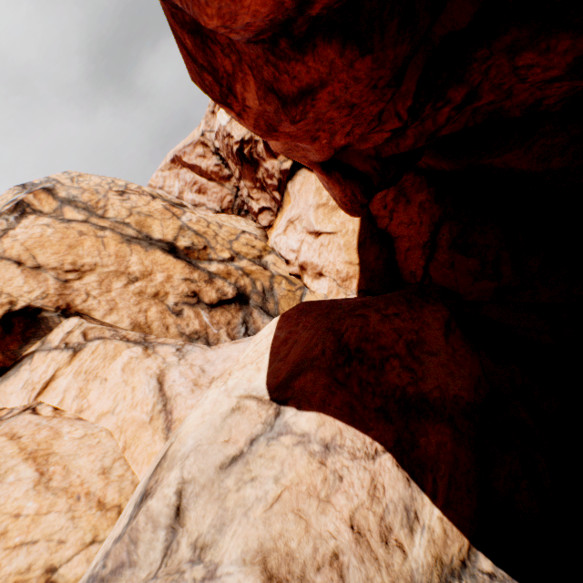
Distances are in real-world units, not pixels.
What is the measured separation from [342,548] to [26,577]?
6.71 meters

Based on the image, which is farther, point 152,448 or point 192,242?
point 192,242

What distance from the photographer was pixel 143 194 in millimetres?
21094

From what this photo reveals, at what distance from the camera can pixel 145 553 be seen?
2.70 meters

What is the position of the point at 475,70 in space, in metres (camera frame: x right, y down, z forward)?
(2.97, -3.57, 4.71)

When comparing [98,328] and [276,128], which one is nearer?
[276,128]

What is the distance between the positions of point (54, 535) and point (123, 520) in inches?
198

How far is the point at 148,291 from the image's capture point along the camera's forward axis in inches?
617

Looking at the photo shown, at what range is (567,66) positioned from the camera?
3.80 metres

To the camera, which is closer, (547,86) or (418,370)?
(418,370)

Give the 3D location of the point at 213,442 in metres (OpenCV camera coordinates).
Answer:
(-0.84, 1.62, 3.13)

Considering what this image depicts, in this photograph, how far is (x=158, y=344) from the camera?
11133 millimetres

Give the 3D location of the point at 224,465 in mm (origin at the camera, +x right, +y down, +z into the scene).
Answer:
(-692, 1793, 3012)

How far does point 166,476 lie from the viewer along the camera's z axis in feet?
9.91

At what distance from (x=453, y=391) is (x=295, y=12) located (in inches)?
187

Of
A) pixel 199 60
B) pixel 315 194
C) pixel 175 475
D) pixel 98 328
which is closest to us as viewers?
pixel 175 475

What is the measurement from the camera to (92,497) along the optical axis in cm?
684

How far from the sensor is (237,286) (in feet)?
62.5

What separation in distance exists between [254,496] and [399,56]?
509 centimetres

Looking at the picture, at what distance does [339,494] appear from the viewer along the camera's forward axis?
2.87 meters

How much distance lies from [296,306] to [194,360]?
7.15 meters

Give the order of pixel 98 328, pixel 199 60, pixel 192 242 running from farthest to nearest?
1. pixel 192 242
2. pixel 98 328
3. pixel 199 60

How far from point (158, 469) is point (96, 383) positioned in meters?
8.61
